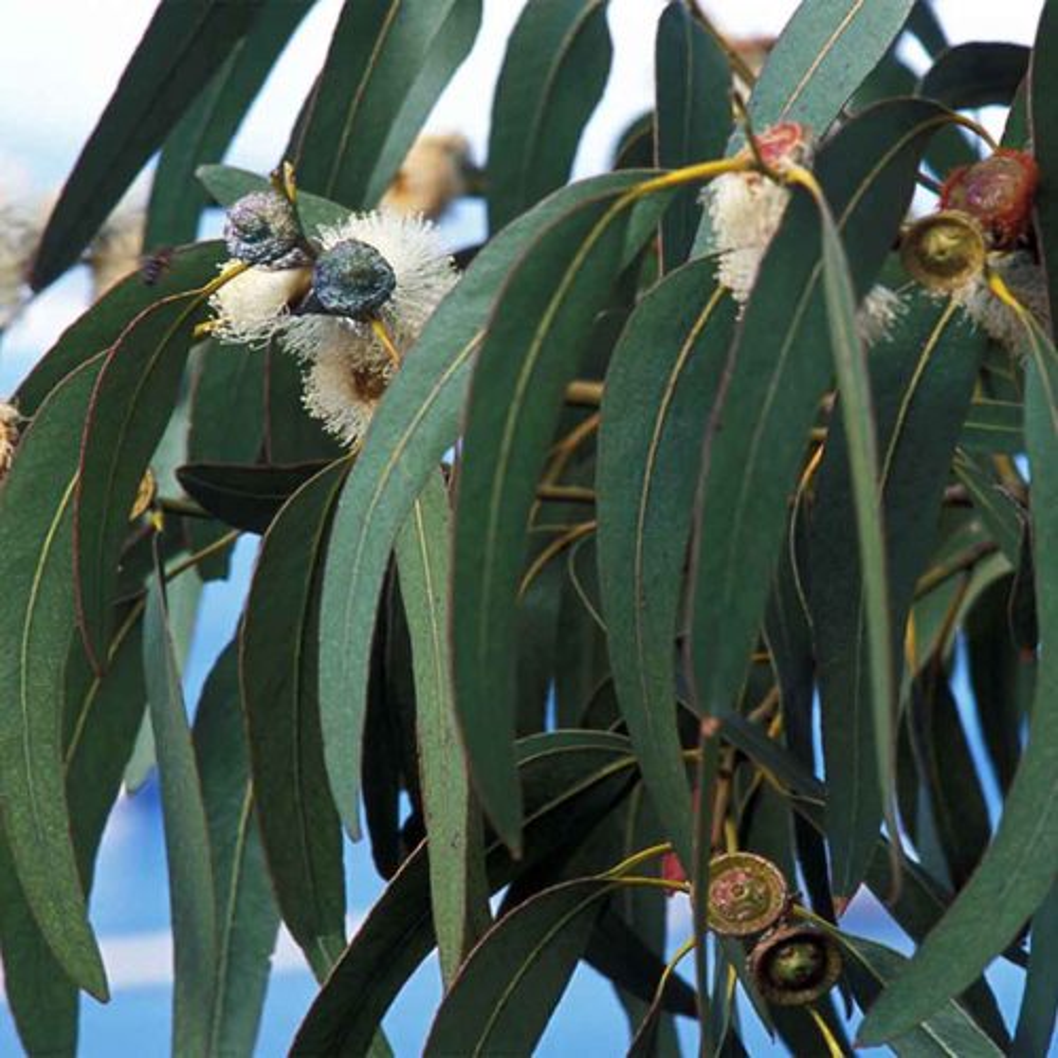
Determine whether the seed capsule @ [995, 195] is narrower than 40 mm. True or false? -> True.
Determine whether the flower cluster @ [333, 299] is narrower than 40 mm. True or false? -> False.
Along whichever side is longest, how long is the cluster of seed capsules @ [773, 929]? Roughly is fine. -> 48 mm.
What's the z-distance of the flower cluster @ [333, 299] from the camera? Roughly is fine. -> 843 mm.
